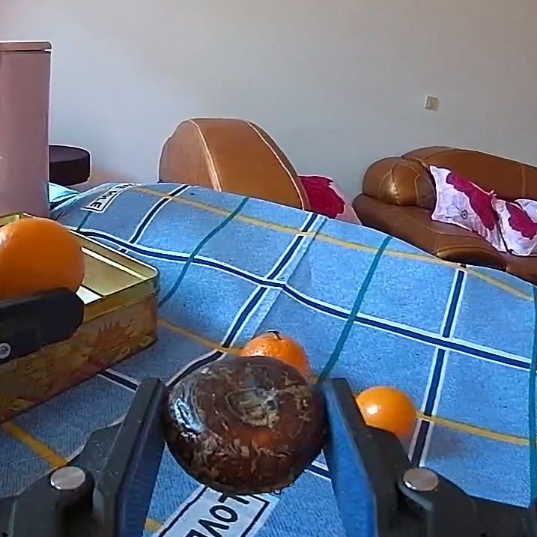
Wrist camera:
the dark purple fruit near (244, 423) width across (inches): 1.5
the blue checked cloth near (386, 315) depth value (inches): 14.0
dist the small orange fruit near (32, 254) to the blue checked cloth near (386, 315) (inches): 11.2
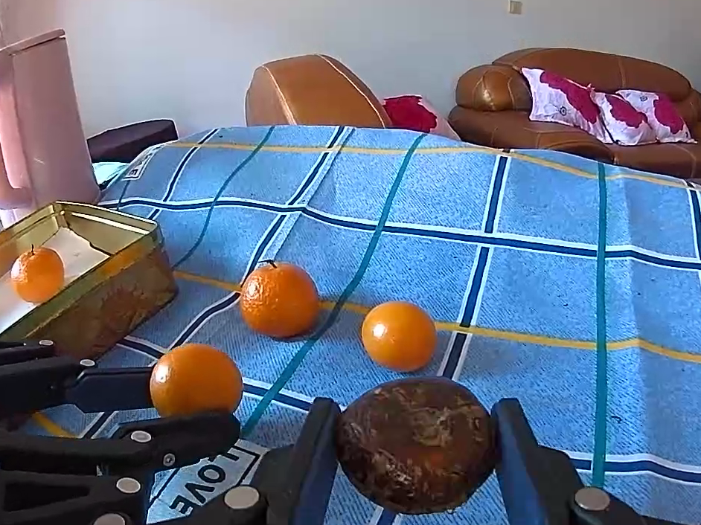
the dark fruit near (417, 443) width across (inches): 1.5
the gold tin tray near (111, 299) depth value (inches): 9.3
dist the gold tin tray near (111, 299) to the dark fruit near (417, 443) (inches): 9.2
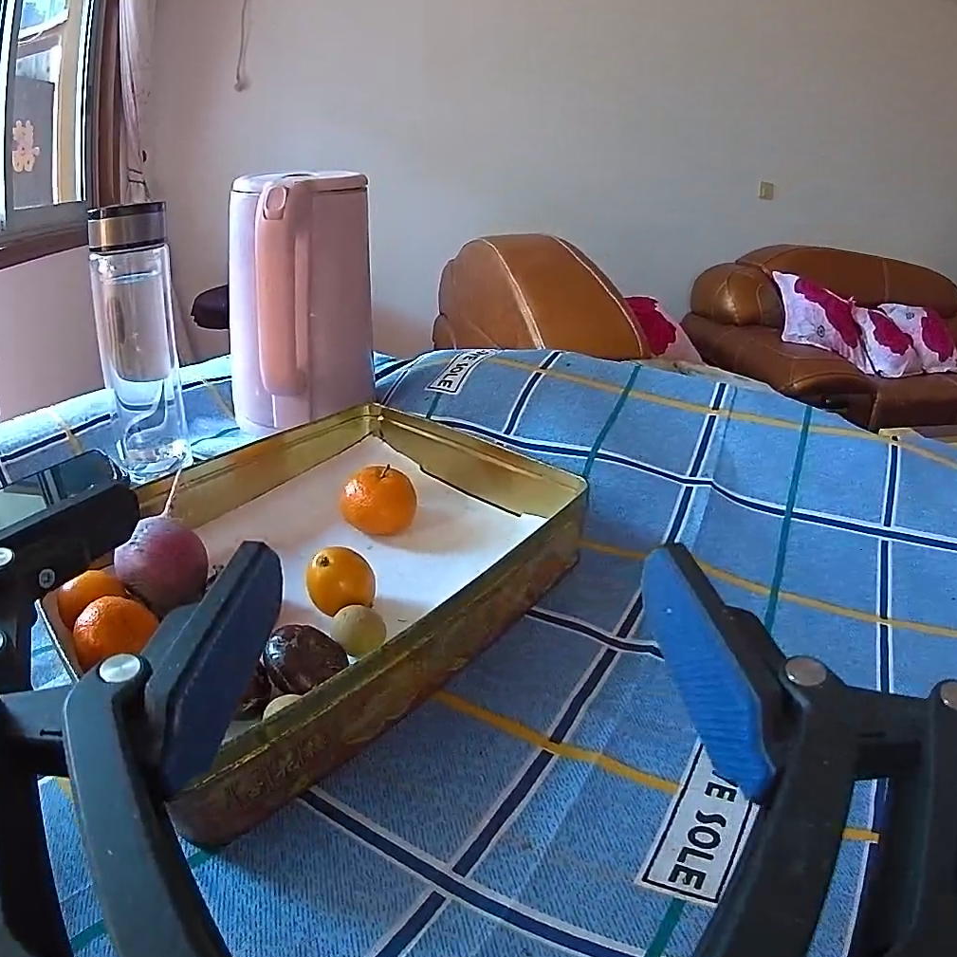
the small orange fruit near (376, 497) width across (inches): 1.9
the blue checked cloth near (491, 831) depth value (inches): 6.9
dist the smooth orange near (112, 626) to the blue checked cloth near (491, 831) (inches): 7.0
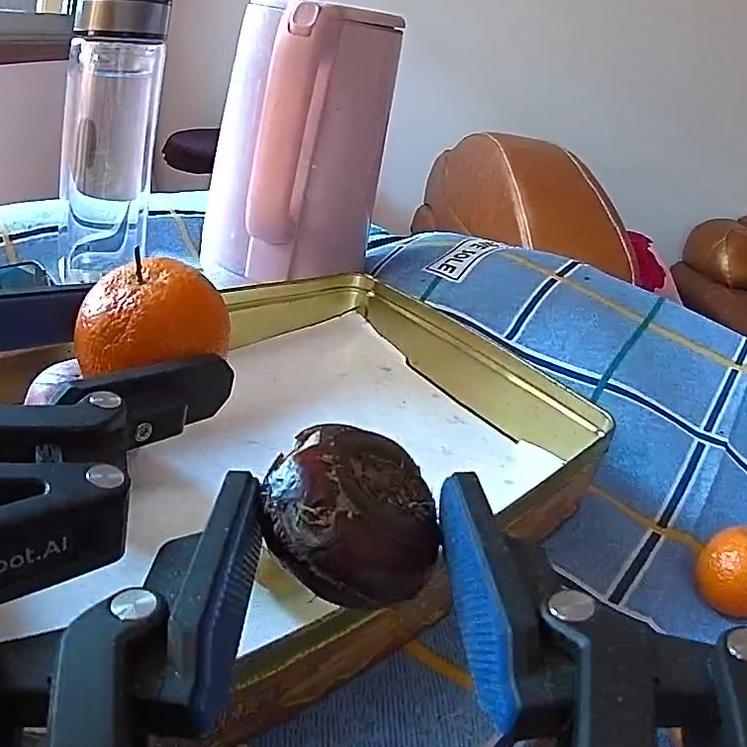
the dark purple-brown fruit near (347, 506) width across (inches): 1.4
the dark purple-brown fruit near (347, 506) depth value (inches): 4.2
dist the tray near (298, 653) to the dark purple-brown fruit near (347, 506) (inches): 2.8
